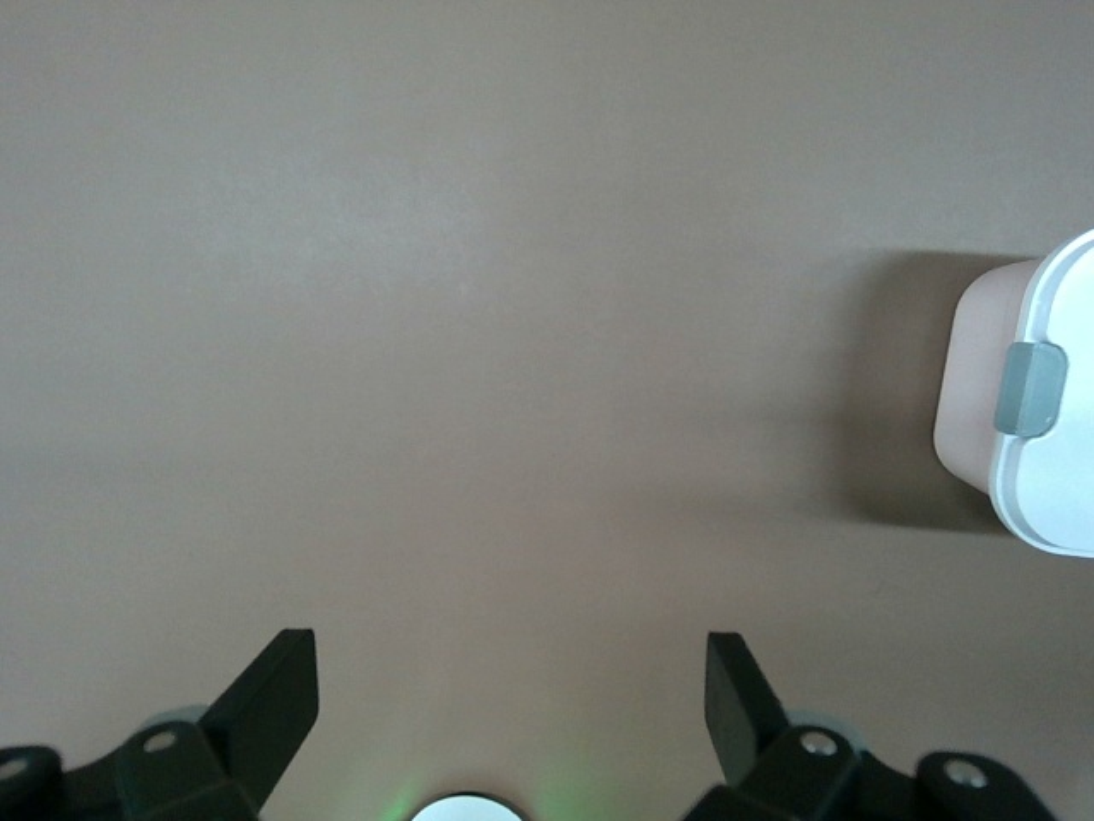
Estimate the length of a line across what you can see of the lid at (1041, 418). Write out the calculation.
True span ≈ 20.4 cm
Edges: (1041, 264), (1041, 548)
Apparent span = 548 - 264 = 284 px
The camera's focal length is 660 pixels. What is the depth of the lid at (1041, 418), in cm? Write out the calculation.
Distance = focal length · true span / apparent span = 660 · 20.4 / 284 = 47.4 cm
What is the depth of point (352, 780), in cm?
69.6
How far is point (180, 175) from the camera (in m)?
0.599
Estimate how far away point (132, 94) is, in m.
0.589
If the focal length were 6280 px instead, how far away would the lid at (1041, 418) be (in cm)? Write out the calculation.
Distance = focal length · true span / apparent span = 6280 · 20.4 / 284 = 451.1 cm
